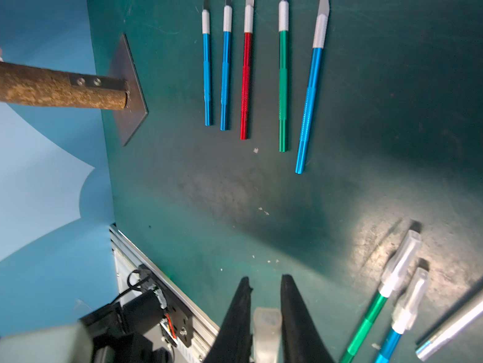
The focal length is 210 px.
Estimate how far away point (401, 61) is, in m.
0.130
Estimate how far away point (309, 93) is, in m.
0.164
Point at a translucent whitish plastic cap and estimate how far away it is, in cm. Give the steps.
Location: (397, 266)
Endpoints: (383, 295), (415, 231)
Size in the image = sqrt((415 - 383)^2 + (295 - 231)^2) = 72 px
Real size: about 5.1 cm
Distance = focal length * real size / size in the image = 210 * 5.1 / 72 = 14.9 cm
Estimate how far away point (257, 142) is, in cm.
21.1
